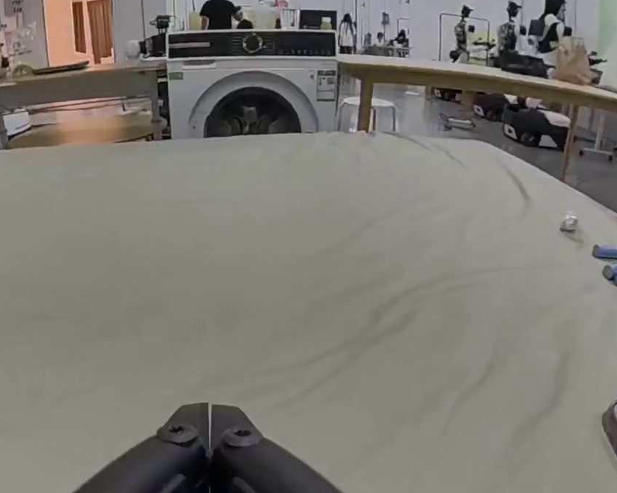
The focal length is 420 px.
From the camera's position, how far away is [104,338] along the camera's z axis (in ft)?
1.024

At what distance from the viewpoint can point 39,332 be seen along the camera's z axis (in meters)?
0.303

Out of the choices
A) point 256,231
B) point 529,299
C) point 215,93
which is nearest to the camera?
point 529,299

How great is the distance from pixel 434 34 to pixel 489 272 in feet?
24.859

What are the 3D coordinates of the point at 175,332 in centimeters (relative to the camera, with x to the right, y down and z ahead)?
(-10.9, 7.4, 33.1)

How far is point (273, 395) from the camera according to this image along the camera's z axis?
11.21 inches

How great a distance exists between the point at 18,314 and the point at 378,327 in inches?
13.02

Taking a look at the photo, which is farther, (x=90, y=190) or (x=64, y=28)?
(x=64, y=28)

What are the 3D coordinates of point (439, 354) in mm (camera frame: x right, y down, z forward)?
(112, 89, 337)

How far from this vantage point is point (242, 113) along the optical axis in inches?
55.15

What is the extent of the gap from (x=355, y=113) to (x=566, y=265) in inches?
43.14

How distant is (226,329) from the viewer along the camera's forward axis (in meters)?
0.344

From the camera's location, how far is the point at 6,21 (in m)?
4.224

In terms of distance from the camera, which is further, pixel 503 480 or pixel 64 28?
pixel 64 28

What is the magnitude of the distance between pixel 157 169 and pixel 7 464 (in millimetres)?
608

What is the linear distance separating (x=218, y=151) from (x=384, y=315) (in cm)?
60.2

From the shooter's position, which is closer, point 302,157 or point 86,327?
point 86,327

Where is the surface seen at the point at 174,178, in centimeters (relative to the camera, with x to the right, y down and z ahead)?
(-22.6, -11.7, 67.6)

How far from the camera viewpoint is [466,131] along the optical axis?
4.157 meters

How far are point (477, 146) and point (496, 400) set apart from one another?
887 mm

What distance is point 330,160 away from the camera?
2.650 feet

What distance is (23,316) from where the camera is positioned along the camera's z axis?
12.49 inches

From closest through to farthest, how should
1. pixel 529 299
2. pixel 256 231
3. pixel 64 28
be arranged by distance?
pixel 529 299 < pixel 256 231 < pixel 64 28
